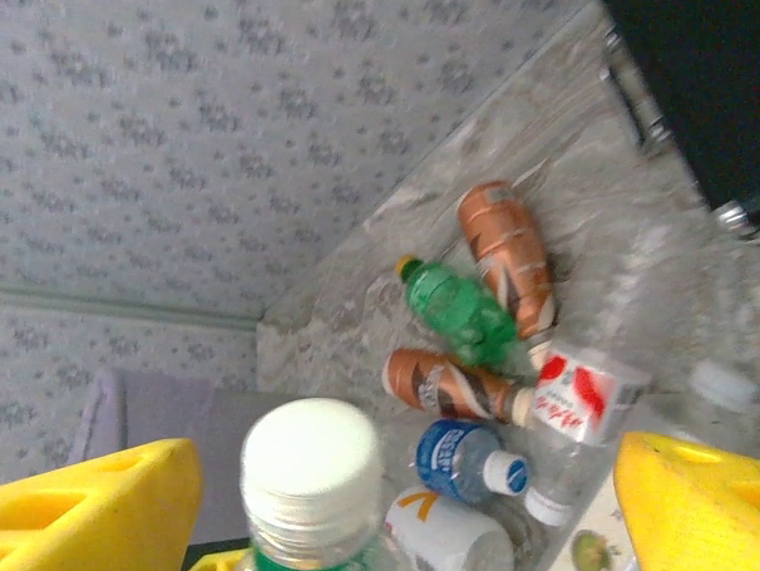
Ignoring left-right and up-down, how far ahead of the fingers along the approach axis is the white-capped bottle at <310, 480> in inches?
0.9 inches
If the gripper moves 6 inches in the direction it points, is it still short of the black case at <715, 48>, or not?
yep
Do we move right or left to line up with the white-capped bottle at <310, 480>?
left
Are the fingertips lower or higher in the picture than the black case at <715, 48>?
lower
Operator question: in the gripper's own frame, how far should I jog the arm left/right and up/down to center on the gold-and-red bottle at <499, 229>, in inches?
right: 3.2 inches and down: 2.7 inches
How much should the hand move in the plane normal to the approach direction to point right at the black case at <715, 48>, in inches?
right: 7.1 inches and up: 2.8 inches
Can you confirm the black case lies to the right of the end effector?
yep
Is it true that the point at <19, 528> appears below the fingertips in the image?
yep
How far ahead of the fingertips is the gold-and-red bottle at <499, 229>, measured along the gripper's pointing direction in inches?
12.4 inches
